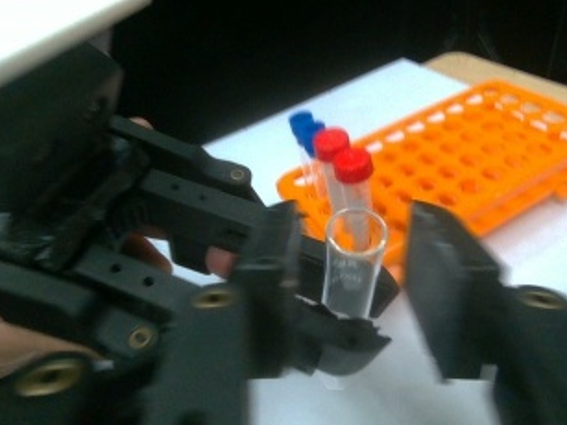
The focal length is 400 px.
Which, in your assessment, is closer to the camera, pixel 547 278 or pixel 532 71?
pixel 547 278

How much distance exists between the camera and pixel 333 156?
0.726 ft

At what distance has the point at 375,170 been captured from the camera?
311 mm

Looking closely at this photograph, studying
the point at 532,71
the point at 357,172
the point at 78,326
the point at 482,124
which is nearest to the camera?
the point at 78,326

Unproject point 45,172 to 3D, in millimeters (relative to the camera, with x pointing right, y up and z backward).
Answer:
(-67, 11, -118)

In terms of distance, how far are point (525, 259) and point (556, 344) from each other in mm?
256

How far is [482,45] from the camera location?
1.380 meters

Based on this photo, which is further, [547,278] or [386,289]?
[547,278]

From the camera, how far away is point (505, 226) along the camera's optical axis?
0.300m

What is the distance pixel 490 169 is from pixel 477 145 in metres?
0.031

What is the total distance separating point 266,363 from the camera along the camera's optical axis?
0.083 metres

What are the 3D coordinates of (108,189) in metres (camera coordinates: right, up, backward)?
(-0.054, 0.007, -0.130)

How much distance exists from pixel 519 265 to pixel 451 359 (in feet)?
0.770

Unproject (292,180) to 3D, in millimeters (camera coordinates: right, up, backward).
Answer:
(8, 26, -324)

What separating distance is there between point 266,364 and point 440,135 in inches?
11.59

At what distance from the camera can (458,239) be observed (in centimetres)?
8.3

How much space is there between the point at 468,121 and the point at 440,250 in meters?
0.305

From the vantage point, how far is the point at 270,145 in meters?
0.464

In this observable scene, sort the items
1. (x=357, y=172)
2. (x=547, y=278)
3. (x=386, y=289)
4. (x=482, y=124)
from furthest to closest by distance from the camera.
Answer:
(x=482, y=124)
(x=547, y=278)
(x=357, y=172)
(x=386, y=289)

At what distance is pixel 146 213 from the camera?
14.8 centimetres

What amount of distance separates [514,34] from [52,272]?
1621mm

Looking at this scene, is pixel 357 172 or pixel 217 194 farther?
pixel 357 172

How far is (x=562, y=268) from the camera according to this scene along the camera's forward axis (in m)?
0.262
